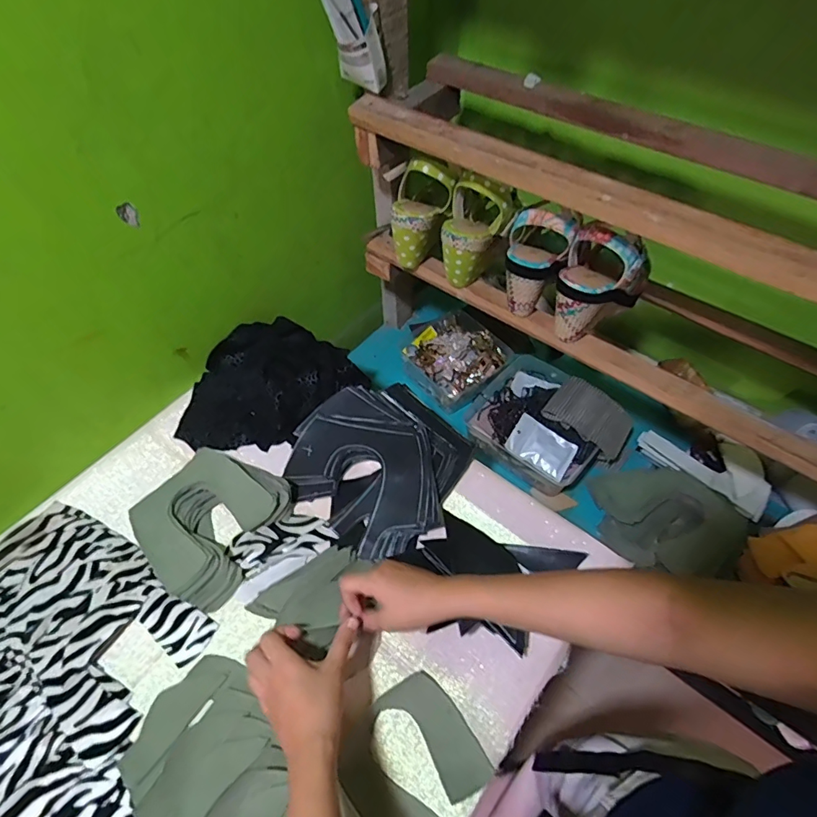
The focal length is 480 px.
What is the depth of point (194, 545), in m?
0.560
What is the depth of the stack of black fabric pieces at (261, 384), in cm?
68.6
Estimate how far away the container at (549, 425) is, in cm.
77.8
